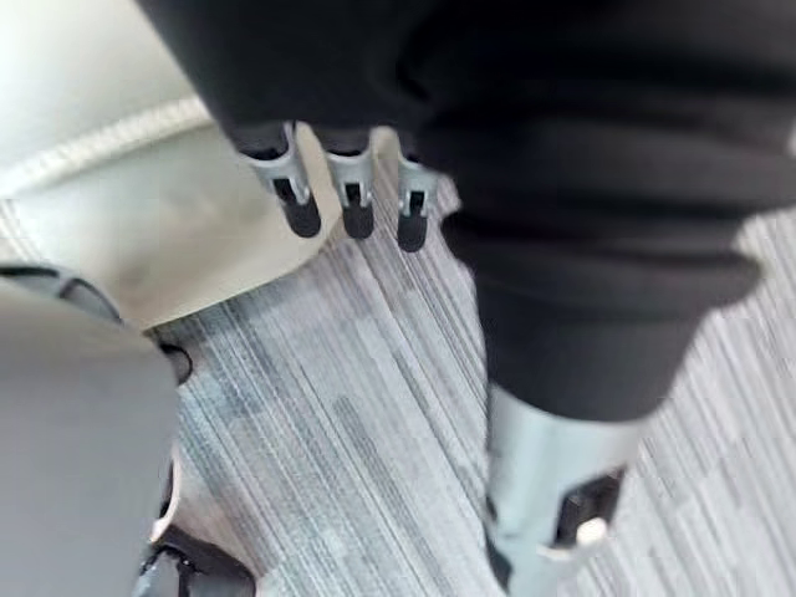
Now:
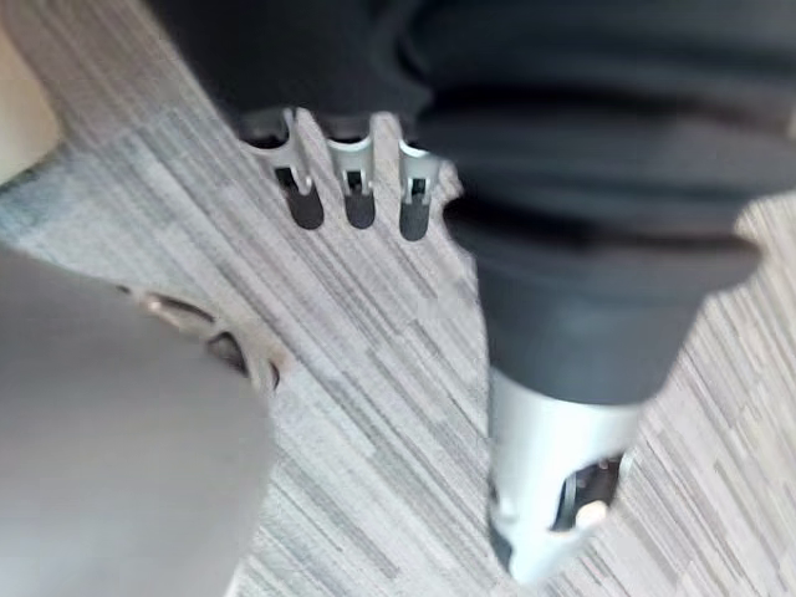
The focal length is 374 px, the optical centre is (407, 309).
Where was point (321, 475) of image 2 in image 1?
[440, 558]
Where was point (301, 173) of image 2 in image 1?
moved
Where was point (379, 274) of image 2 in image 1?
hidden
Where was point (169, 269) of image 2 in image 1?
[358, 351]
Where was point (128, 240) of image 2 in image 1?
[334, 324]
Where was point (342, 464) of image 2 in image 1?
[458, 550]
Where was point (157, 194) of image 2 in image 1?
[360, 289]
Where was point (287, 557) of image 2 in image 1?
out of view
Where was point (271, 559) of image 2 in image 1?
out of view
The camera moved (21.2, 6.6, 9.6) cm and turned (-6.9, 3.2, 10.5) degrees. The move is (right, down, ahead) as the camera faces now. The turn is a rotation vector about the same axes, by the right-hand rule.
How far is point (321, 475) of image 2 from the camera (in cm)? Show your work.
Same point in image 1: (440, 558)
Lens distortion: small
Corrected for the turn = (440, 558) rotated by (6.9, -3.2, -10.5) degrees = (455, 489)
Shift in x = 455 - 321 = 134 px
Pixels from centre = 455 - 407 = 48 px
Depth = (focal length * move right - pixels from centre * move ahead) / shift = (374 * 21.2 - 48 * 9.6) / 134 = (7928.8 - 460.8) / 134 = 7468 / 134 = 55.7 cm
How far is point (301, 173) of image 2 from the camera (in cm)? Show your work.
Same point in image 1: it moved, so can't triangulate
Depth by eye ≈ 16.0 cm
